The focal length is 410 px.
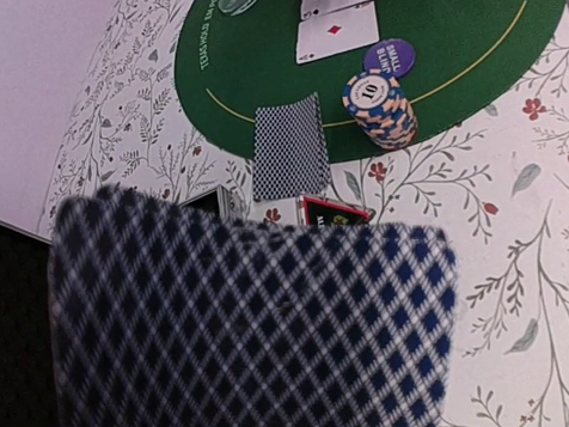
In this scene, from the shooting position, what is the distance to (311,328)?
5.3cm

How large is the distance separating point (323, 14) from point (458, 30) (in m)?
0.146

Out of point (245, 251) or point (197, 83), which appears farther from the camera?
point (197, 83)

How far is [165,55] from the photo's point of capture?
1.694 ft

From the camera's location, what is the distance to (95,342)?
47 mm

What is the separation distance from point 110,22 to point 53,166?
30.9 centimetres

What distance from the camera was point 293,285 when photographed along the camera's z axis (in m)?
0.053

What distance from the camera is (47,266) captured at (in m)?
0.376

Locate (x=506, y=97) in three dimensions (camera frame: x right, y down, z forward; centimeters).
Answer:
(16.9, -8.7, 27.0)

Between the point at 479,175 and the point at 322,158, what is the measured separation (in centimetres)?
12.5

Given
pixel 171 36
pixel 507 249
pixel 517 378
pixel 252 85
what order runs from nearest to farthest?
pixel 517 378, pixel 507 249, pixel 252 85, pixel 171 36

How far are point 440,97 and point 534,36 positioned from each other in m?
0.101

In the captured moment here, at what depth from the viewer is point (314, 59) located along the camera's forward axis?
372mm

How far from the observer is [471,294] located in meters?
0.244

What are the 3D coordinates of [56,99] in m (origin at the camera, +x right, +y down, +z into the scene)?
(-0.383, -0.189, 0.594)

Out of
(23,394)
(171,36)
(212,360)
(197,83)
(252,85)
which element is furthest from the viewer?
(171,36)

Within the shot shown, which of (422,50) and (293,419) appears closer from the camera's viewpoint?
(293,419)

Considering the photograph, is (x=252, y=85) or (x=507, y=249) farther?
(x=252, y=85)

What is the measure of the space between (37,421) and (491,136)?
17.97 inches

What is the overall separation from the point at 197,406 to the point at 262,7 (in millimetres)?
476

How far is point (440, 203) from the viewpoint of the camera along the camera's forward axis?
0.273 m

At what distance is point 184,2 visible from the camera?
54.8 cm

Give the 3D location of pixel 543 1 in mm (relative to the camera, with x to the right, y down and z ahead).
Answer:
(224, -182, 270)
